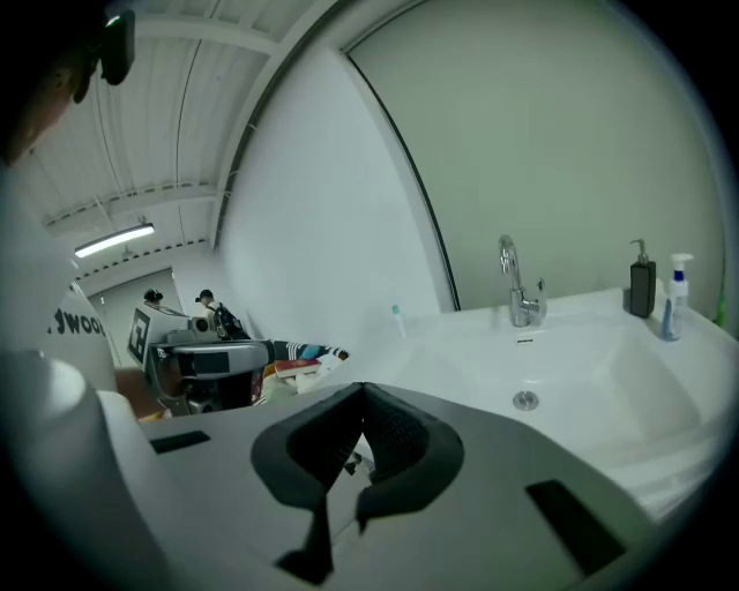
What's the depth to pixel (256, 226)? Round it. Pixel (256, 226) sits about 135 cm away.
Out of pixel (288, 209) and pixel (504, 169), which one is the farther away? Pixel (288, 209) lies farther out.
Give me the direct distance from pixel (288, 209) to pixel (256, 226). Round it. Around 59 cm.
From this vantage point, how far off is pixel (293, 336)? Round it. Somewhere near 143 cm.
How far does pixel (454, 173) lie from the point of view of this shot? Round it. About 58 cm.
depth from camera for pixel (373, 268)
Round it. Depth: 74 cm.
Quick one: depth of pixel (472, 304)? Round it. I'd say 70 cm.
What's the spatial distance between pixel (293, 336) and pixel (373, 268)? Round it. Approximately 107 cm.
